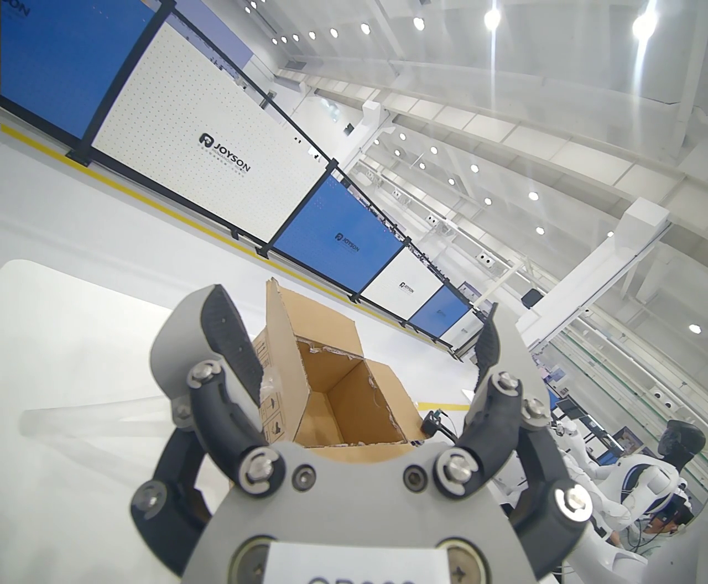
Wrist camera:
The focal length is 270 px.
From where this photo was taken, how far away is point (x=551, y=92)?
24.0 feet
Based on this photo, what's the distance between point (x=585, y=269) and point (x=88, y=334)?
29.8 feet
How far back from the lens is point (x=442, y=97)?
30.1 feet
